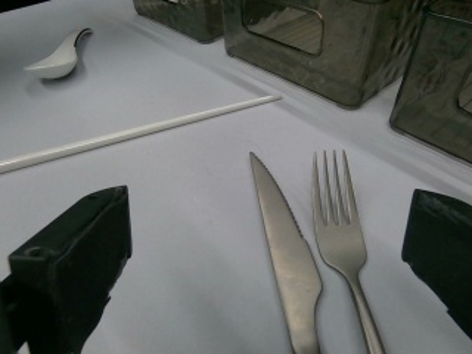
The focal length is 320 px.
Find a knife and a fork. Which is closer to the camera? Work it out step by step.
Knife: at (298, 279), depth: about 15.1 cm
Fork: at (337, 221), depth: about 17.2 cm
Depths: 15.1 < 17.2
Closer to the camera: knife
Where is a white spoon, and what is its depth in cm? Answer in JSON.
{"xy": [58, 65], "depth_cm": 30.5}
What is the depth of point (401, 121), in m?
0.212
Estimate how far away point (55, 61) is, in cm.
31.4
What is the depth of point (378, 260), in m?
0.155
